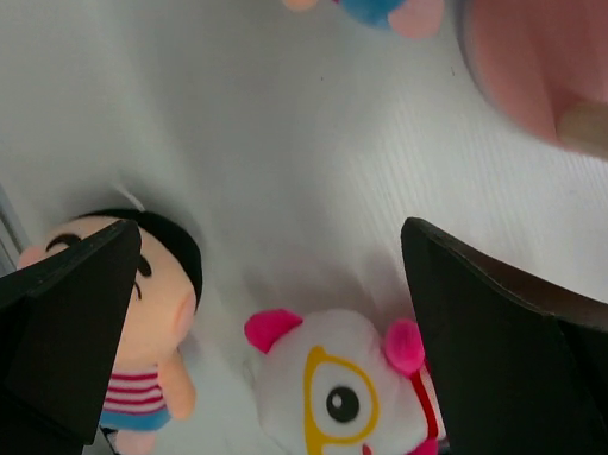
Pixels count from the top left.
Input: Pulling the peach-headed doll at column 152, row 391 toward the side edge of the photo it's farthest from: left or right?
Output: Right.
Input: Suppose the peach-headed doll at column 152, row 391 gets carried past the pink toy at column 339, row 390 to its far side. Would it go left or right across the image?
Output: Right.
